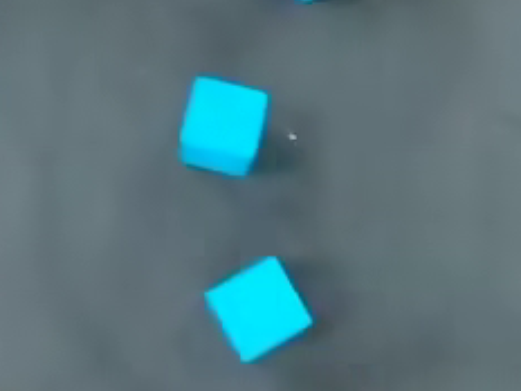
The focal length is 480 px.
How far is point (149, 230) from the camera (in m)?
0.208
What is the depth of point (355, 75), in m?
0.222
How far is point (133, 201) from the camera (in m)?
0.210
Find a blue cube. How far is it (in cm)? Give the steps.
Location: (257, 306)
Edges: (222, 330), (292, 289)
Size in pixels = sqrt((292 - 222)**2 + (330 - 289)**2) = 81 px
True size ~ 3.1 cm
Distance from the camera = focal length * true size / size in pixels = 480 * 3.1 / 81 = 18.4 cm
